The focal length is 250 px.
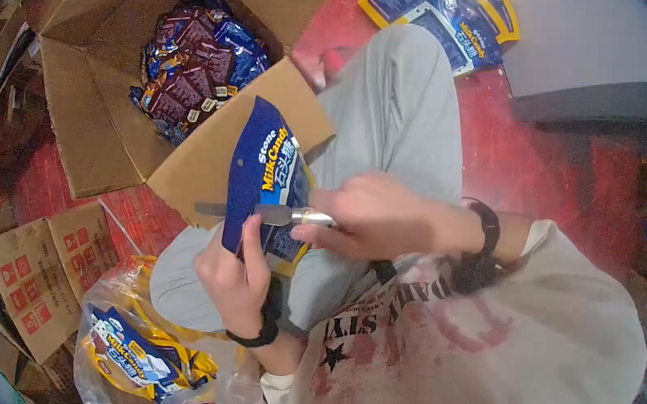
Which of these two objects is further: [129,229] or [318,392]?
[129,229]

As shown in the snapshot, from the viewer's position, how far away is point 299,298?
43.6cm

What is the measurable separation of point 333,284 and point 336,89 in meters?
0.36

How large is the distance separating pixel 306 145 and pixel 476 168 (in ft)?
1.61

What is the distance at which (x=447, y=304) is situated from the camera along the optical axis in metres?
0.25

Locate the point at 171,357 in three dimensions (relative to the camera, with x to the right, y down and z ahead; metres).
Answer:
(-0.322, 0.331, 0.381)

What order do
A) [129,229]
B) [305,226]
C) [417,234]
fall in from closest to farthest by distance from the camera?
1. [417,234]
2. [305,226]
3. [129,229]

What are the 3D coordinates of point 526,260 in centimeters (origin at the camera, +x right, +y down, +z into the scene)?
(25.0, 7.1, 22.7)

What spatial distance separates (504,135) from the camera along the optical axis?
1.835ft

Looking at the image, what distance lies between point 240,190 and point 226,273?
0.274ft

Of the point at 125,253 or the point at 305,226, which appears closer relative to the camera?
the point at 305,226

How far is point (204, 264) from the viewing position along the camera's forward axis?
22.2 centimetres

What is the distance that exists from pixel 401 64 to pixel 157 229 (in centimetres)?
67.4

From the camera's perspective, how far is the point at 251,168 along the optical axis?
0.862ft

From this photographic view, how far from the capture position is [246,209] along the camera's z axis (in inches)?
9.65

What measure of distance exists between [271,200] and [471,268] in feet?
0.80

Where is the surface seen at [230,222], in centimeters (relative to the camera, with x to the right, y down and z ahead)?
(-8.4, 1.8, 21.6)

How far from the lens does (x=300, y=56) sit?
20.84 inches

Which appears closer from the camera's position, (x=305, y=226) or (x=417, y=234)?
(x=417, y=234)

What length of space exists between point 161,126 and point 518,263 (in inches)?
25.76

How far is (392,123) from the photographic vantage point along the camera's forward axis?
34.4 cm

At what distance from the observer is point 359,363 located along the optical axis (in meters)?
0.24

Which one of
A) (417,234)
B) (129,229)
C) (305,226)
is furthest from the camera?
(129,229)
